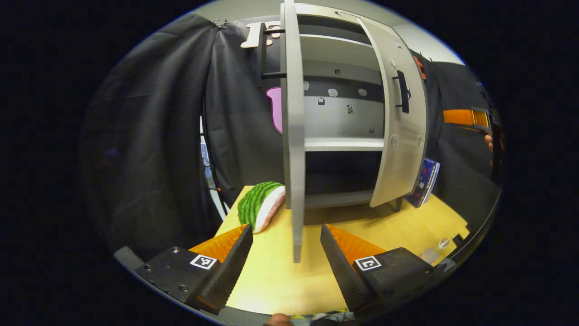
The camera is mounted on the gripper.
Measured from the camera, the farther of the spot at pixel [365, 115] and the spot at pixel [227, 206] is the spot at pixel [227, 206].
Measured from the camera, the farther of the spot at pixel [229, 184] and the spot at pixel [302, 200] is the spot at pixel [229, 184].
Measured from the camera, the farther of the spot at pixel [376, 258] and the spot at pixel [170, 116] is the spot at pixel [170, 116].
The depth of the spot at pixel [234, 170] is 28.7 inches.
